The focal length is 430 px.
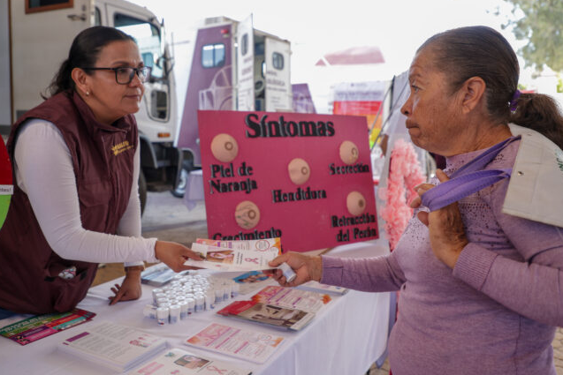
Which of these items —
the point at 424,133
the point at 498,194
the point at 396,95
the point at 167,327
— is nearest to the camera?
the point at 498,194

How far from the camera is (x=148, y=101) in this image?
6.16m

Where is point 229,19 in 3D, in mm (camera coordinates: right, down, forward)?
(-767, -2462, 6287)

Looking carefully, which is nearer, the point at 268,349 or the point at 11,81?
the point at 268,349

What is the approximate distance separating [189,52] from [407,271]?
249 inches

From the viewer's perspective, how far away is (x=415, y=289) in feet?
3.71

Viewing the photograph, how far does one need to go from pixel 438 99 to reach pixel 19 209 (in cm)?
127

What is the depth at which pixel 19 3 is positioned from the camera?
3.83 meters

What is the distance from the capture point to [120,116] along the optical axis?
1621mm

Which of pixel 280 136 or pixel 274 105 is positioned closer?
pixel 280 136

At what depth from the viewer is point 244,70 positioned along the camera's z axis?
5.14 metres

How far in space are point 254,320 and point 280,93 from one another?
646 centimetres

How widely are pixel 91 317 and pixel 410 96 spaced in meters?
1.19

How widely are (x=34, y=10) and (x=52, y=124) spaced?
10.3 feet

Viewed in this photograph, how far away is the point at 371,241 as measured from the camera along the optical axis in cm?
245

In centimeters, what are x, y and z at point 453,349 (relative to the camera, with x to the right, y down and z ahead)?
(40, 38, 103)

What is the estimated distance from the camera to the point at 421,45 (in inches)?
43.2

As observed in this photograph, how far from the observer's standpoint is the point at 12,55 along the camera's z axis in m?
3.95

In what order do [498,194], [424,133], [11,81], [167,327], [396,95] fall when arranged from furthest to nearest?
[11,81], [396,95], [167,327], [424,133], [498,194]

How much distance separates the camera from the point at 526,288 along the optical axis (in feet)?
2.76

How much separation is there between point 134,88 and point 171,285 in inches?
29.3

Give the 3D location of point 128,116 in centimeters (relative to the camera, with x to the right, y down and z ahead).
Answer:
(-62, -29, 173)

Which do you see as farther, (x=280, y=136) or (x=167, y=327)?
(x=280, y=136)
